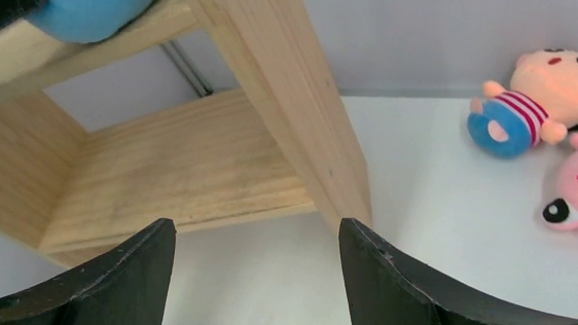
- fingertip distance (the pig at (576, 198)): 17.2 in
